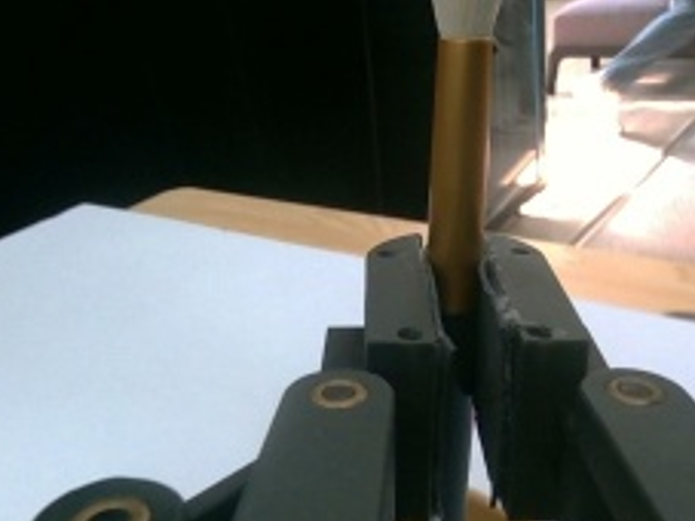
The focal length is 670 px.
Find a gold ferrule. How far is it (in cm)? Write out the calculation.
Pixel: (463, 56)
Edge pixels: (451, 314), (466, 41)
Span in pixels = sqrt((466 - 451)^2 + (314 - 41)^2) = 273 px
Actual span ≈ 4.0 cm
Depth = focal length * actual span / span in pixels = 670 * 4.0 / 273 = 9.8 cm
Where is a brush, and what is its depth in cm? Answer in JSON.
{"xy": [473, 10], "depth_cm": 9.6}
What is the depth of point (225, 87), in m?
1.528
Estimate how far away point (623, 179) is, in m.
2.277
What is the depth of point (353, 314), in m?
0.398
